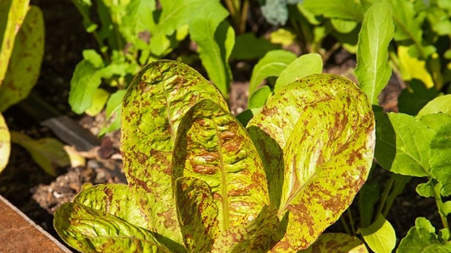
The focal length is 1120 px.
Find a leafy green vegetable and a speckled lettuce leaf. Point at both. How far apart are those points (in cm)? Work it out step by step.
Leafy green vegetable: at (232, 213), depth ≈ 80.5 cm
Speckled lettuce leaf: at (312, 157), depth ≈ 79.9 cm
Difference across the image ≈ 7.0 cm
Depth difference = 80.5 - 79.9 = 0.6 cm
Distance = sqrt(difference across the image^2 + depth difference^2) = sqrt(7.0^2 + 0.6^2) = 7.0 cm
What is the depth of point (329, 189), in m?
0.785
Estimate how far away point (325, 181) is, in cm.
78.8
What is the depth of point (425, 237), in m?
0.828
